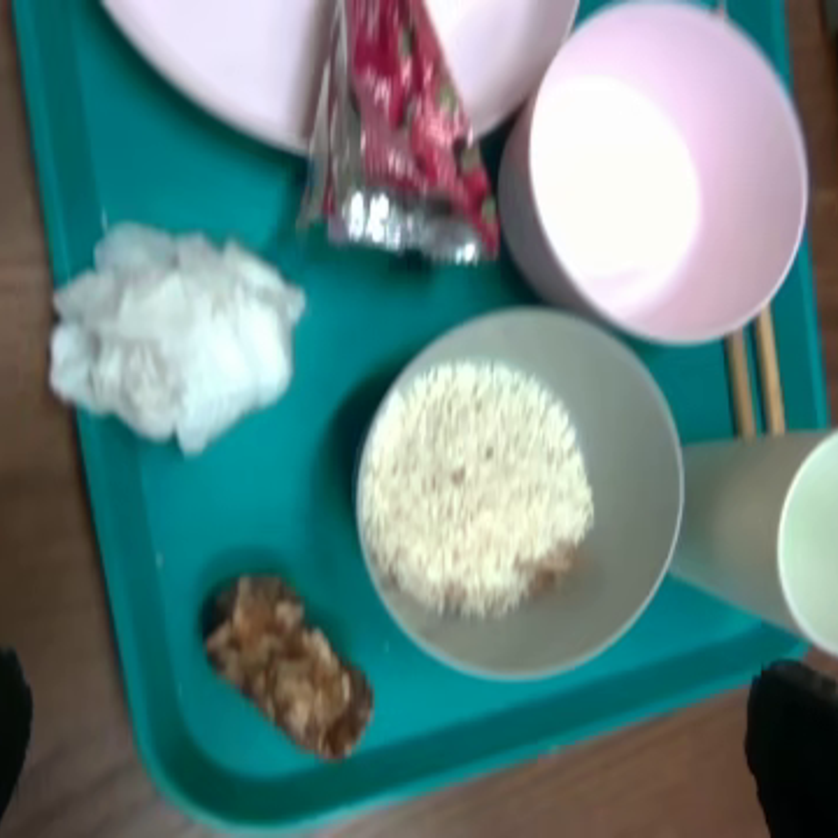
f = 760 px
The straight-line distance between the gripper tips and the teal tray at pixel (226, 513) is 7.0 in.
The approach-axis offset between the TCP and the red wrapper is 6.7 in.
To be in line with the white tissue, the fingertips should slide 2.4 in to the left.
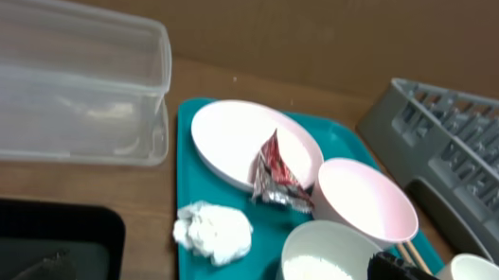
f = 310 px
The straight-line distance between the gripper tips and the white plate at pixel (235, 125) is 14.9 in.
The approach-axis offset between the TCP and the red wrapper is 8.0 in.
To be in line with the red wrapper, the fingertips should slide 2.3 in to the right.
